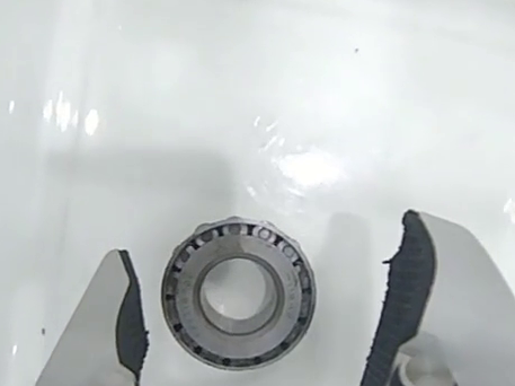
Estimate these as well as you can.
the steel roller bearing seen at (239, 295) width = 3.7 cm
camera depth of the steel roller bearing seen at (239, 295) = 14.0 cm
